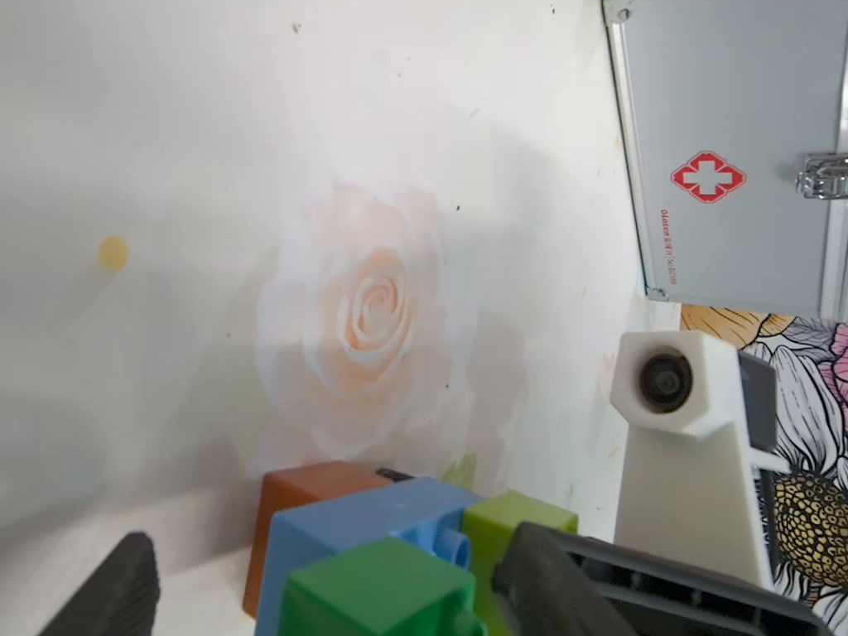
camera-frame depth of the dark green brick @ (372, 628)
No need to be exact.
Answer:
0.08 m
